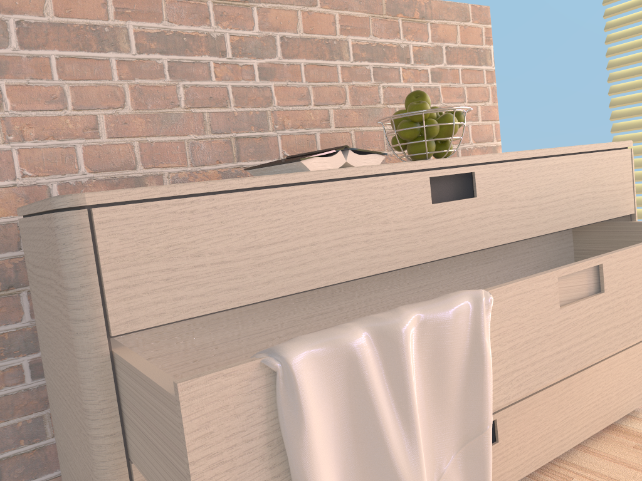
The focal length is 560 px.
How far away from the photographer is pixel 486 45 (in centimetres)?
162

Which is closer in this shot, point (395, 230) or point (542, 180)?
point (395, 230)

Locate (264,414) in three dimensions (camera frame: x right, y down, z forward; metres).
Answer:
(-0.05, 0.15, 0.48)

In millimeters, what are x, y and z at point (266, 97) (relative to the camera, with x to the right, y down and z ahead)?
(-121, -316, 1225)

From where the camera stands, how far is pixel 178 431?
1.49 feet

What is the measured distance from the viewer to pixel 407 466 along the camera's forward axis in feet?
1.77

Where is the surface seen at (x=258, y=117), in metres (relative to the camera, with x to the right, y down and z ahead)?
(-0.14, -0.27, 1.22)

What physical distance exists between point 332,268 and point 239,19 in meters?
0.68

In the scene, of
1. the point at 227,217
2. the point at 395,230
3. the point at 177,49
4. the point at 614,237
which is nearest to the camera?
the point at 227,217

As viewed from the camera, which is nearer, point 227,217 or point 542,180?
point 227,217

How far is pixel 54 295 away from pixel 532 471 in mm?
880

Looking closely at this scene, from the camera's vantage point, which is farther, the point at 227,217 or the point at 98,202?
the point at 227,217

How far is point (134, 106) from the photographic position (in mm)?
1068

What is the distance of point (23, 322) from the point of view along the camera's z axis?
0.97 meters

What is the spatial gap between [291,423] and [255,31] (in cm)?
96

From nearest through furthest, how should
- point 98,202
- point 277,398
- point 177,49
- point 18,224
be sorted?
point 277,398 → point 98,202 → point 18,224 → point 177,49

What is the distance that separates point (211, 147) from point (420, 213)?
0.50 metres

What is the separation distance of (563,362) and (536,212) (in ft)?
1.24

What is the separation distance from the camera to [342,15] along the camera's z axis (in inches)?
52.6

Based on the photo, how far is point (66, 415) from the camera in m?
0.76

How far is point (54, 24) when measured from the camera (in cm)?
99

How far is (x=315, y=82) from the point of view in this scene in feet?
4.25

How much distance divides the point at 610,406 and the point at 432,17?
1.05 metres
